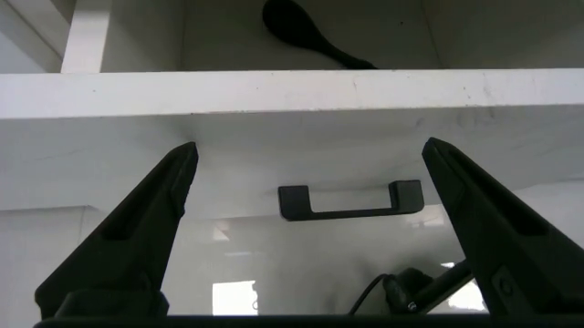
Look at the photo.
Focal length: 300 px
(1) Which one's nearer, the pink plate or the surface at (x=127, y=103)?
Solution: Not in this picture.
